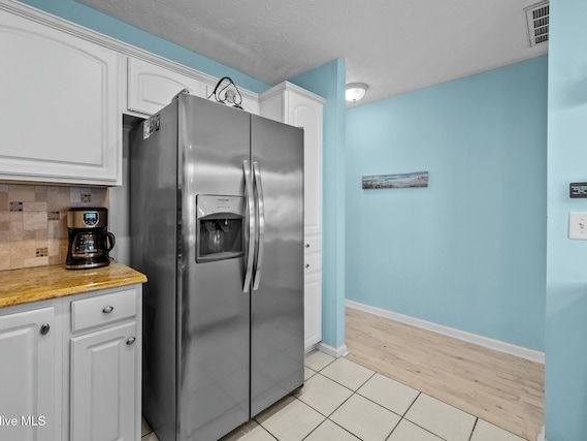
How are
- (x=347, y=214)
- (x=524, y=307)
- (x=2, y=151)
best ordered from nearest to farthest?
(x=2, y=151)
(x=524, y=307)
(x=347, y=214)

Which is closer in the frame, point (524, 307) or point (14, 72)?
point (14, 72)

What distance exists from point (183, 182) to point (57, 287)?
71 centimetres

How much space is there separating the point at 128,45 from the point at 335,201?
1.85 m

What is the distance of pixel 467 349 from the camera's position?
2.72 meters

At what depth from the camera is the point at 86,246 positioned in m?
1.57

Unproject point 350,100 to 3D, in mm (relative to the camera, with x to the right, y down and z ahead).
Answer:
(602, -1282, 3072)

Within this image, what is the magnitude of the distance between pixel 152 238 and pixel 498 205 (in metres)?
2.92

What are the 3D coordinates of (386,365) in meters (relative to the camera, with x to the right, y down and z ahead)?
(0.77, 1.21, 2.40)

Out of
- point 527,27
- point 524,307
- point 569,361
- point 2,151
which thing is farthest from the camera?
point 524,307

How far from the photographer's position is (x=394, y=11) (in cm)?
193

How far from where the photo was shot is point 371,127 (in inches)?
139

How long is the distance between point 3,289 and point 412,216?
10.8 feet

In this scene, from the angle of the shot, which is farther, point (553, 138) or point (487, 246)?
point (487, 246)

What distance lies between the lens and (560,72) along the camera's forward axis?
61.5 inches

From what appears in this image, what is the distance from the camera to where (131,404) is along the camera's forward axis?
1.39m

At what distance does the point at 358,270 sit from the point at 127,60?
3.15 meters

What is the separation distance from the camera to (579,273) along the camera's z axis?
1.53m

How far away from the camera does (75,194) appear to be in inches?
70.1

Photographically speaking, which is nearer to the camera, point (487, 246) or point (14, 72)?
point (14, 72)

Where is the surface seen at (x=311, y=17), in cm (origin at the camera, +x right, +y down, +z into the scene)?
(12, -139, 195)

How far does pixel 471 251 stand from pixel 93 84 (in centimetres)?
332

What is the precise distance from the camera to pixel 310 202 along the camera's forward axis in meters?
2.47
